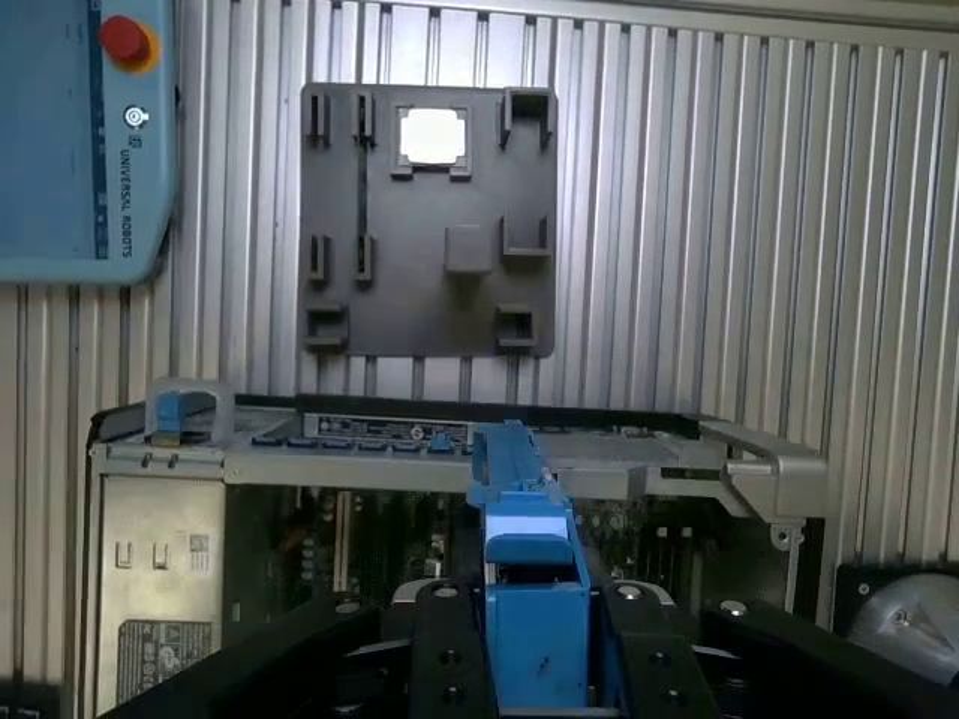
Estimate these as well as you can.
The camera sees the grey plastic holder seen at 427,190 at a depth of 47.3 cm.
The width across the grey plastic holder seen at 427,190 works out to 20.0 cm.
